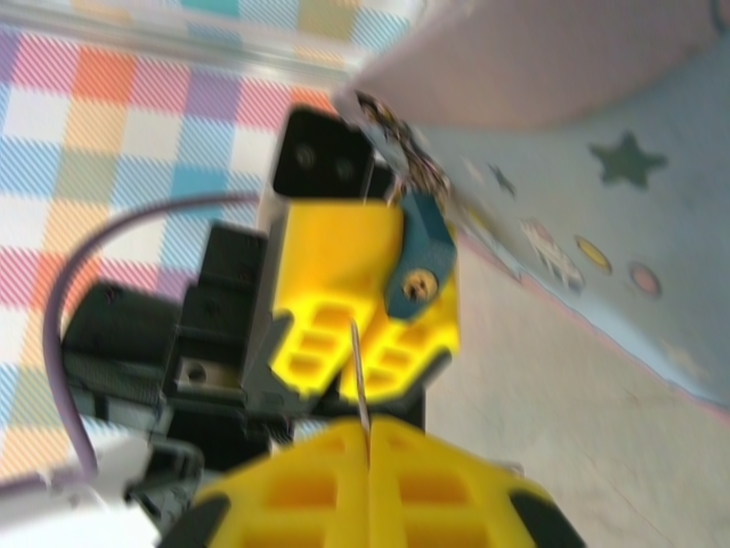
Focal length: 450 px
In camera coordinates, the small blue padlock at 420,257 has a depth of 0.103 metres.
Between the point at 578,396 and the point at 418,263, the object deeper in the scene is the point at 578,396.
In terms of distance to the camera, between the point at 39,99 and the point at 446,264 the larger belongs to the point at 39,99.
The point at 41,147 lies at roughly 0.715 metres from the camera.
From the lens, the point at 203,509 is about 0.061 metres away.
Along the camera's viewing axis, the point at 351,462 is 0.073 metres out.
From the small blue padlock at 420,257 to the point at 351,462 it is 0.048 metres.
